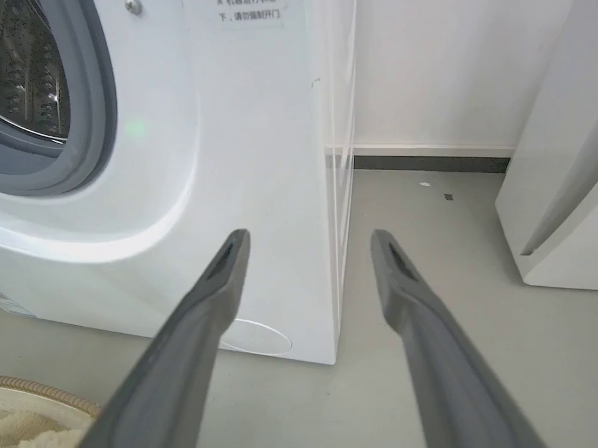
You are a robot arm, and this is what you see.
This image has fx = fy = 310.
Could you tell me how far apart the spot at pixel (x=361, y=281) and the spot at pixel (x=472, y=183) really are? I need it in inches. approximately 15.5 in
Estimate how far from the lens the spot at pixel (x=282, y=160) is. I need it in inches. approximately 7.7 in
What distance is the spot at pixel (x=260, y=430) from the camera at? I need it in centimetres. approximately 41.6 cm
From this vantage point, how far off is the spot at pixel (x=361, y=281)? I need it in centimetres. approximately 56.7 cm
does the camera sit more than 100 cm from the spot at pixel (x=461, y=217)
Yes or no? no
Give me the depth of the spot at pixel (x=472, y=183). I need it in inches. approximately 28.4 in
